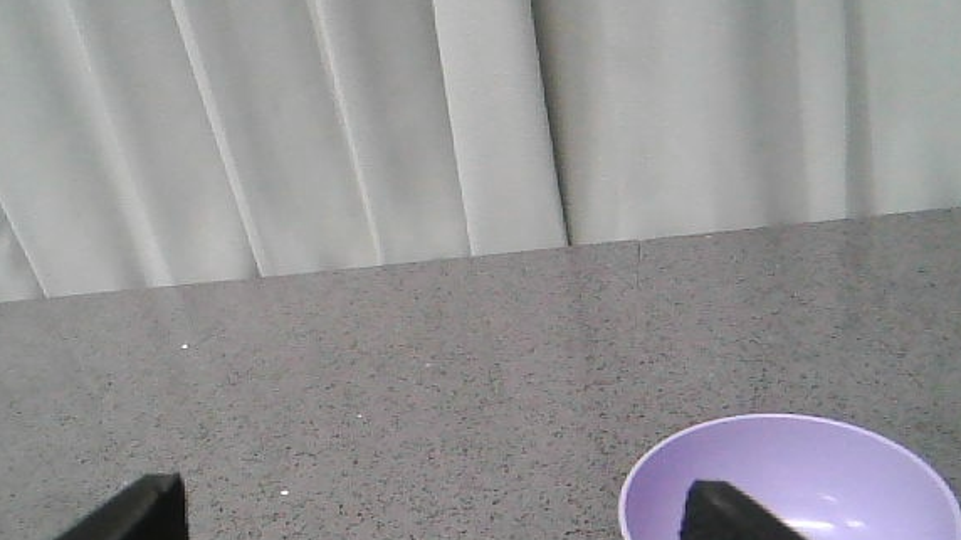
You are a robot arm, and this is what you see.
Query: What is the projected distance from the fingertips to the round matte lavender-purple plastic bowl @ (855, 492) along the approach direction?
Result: 0.238 m
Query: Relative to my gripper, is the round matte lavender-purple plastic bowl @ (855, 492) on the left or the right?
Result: Right
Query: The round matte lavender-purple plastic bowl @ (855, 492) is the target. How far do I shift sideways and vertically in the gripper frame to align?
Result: Right 0.201 m, down 0.144 m
